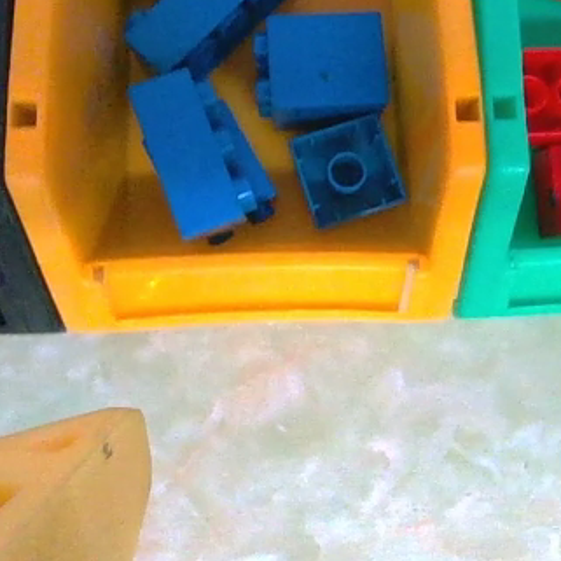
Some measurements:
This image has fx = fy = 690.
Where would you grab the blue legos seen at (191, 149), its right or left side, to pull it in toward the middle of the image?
right
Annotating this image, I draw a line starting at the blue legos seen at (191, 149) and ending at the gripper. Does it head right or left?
right
